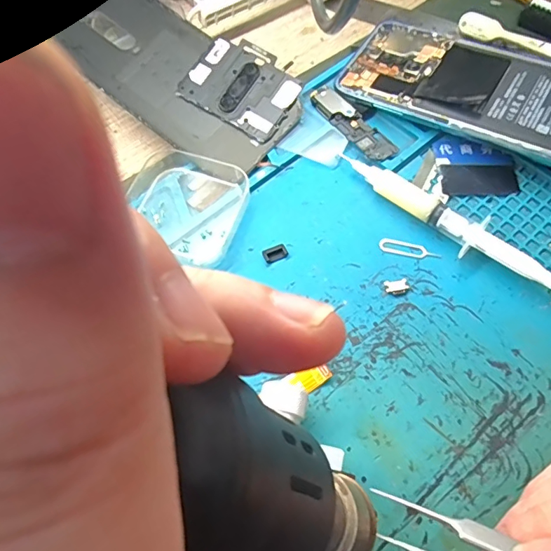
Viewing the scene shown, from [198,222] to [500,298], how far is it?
0.17m

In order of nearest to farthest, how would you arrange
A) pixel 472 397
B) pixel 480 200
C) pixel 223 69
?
pixel 472 397 → pixel 480 200 → pixel 223 69

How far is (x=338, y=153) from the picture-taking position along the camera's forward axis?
28.7cm

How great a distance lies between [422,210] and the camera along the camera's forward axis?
10.17 inches

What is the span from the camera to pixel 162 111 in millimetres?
294

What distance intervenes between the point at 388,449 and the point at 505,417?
55 mm

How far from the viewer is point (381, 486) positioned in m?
0.20

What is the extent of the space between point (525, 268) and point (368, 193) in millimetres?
92

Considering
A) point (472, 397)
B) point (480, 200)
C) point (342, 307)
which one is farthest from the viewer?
point (480, 200)

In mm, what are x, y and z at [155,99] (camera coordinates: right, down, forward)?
(-74, -109, 295)

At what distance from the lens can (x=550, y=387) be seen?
220 millimetres

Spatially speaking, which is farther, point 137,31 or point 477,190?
point 137,31

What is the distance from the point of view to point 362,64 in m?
0.31

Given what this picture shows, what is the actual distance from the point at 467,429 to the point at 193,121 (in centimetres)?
22.8

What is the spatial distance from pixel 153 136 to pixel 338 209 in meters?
0.12

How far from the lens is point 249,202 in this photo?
0.28 m

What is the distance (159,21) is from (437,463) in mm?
307

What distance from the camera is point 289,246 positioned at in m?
0.26

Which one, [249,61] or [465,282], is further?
[249,61]

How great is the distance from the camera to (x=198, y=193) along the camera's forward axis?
0.28m

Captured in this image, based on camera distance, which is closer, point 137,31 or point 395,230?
point 395,230

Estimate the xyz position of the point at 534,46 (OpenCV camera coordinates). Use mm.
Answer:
(162, -143, 298)

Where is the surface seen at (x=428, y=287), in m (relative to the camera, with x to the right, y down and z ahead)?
(0.080, 0.006, 0.247)
